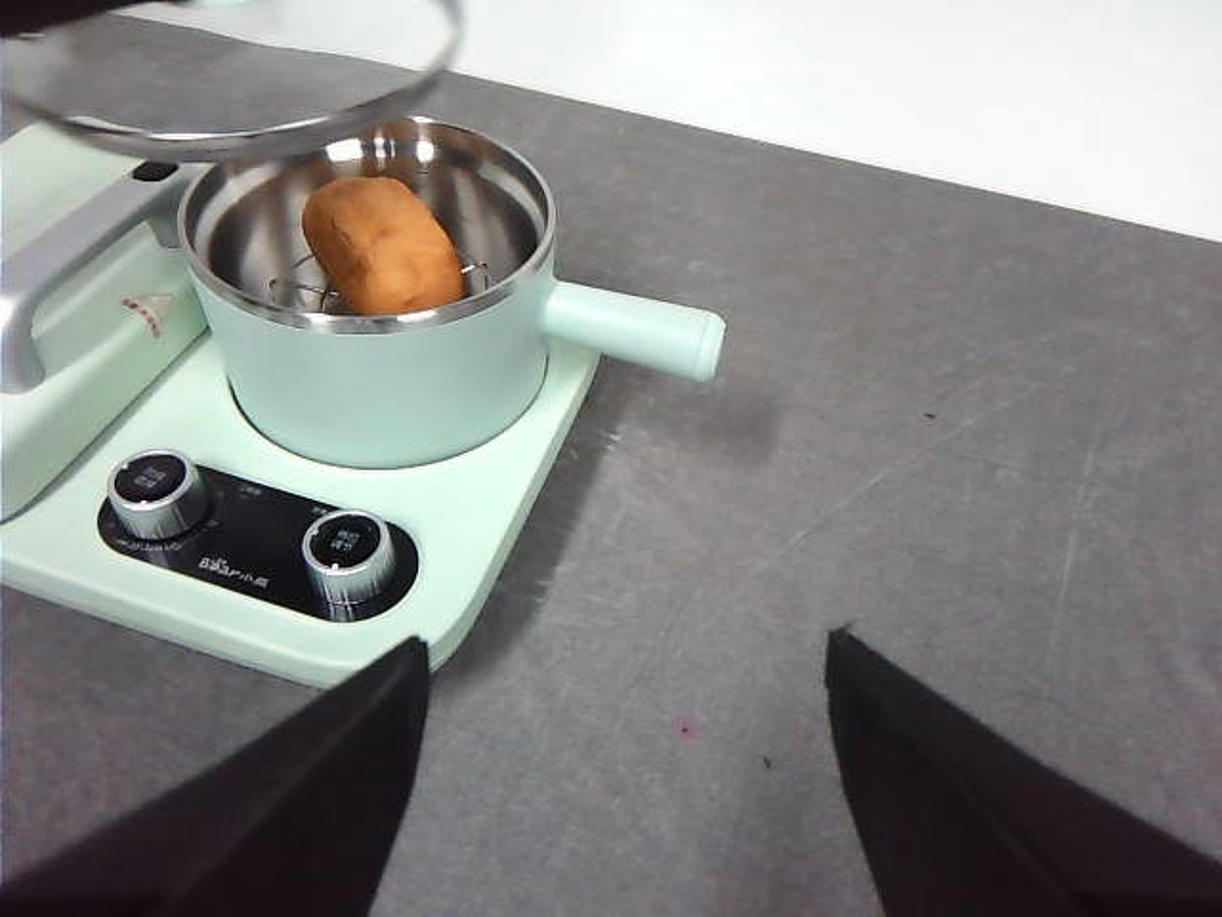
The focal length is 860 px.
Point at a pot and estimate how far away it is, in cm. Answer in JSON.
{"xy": [417, 386], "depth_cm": 35.7}
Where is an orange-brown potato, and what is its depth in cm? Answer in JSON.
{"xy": [388, 256], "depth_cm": 36.6}
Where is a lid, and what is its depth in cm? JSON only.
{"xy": [205, 81], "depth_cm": 71.6}
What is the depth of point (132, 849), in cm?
7.2
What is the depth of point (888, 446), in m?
0.507
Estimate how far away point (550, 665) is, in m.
0.394
